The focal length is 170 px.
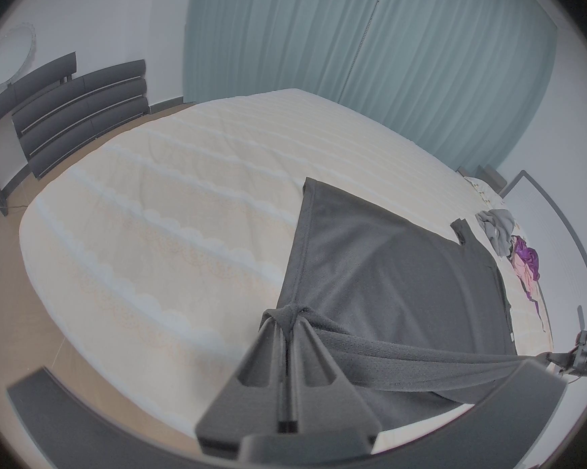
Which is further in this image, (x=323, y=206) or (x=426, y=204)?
(x=426, y=204)

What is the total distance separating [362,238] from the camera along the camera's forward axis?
0.23 meters

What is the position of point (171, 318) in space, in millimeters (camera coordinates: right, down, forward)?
(-98, 69, 114)

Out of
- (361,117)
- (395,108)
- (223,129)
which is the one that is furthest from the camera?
(395,108)

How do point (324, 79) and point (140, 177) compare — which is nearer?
point (140, 177)

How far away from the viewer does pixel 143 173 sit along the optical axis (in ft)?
0.62

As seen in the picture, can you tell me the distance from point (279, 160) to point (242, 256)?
19.8 cm

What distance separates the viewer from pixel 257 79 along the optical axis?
1227 millimetres

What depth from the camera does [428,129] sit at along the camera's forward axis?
1101 mm

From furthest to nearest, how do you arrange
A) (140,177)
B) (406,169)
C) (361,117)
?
(361,117) → (406,169) → (140,177)

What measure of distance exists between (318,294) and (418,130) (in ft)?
5.57

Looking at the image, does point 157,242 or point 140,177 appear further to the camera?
point 140,177

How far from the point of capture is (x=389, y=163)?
0.46 metres

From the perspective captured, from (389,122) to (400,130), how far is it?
11.9 cm

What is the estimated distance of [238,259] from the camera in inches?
6.44

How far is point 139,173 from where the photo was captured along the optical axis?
186 mm

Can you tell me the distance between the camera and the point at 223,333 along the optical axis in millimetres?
122

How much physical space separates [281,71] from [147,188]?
163.6cm

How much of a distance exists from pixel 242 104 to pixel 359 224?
1.730 ft

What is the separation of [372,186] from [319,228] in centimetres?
19.7

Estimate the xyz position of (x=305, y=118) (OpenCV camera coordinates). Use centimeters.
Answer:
(4.1, -38.6, 51.0)

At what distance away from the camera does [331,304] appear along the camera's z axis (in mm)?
152

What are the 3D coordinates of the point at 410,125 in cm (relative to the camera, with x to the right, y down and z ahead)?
(98.3, -89.6, 113.2)
